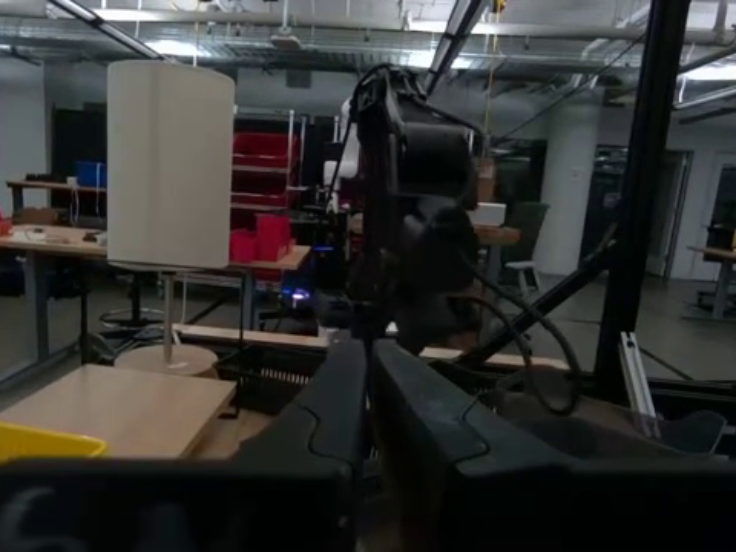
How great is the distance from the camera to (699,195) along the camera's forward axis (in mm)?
5015

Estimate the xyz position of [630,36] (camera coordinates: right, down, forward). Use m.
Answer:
(1.953, -1.792, 3.848)

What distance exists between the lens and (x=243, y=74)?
15.281 feet

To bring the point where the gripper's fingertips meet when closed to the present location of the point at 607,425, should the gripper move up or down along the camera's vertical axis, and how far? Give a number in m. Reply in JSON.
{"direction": "down", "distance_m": 0.141}

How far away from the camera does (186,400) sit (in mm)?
537

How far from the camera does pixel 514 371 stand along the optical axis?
0.829 m

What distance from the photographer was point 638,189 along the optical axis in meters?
0.715

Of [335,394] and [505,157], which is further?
[505,157]

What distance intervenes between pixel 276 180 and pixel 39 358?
6.454ft

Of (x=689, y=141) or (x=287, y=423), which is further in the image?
(x=689, y=141)

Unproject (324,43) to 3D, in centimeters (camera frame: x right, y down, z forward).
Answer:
(-38.1, -199.4, 424.9)

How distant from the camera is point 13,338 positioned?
10.175ft

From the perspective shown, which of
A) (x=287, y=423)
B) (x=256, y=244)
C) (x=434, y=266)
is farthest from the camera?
(x=256, y=244)

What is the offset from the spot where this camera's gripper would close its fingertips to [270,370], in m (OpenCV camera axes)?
(-0.159, 0.131, 0.675)

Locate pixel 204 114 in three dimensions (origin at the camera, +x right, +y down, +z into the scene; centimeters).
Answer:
(-20.5, -20.3, 60.8)

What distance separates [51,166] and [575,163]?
492.8cm

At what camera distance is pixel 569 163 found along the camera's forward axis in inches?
189.79

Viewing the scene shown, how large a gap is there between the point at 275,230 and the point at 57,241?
118.0 cm

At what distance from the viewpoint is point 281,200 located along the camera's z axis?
11.932 ft

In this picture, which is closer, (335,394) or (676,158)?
(335,394)

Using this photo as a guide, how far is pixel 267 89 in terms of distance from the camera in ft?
15.307

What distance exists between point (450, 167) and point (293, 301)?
290.9 centimetres

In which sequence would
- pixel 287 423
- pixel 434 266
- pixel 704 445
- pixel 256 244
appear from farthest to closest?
1. pixel 256 244
2. pixel 704 445
3. pixel 434 266
4. pixel 287 423

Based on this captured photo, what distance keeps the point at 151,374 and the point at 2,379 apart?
250.8cm

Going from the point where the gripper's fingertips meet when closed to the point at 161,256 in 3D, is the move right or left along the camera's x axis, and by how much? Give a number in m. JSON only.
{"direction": "left", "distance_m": 0.259}

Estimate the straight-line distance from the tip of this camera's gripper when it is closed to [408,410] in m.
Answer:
0.032

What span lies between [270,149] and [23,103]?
9.046 ft
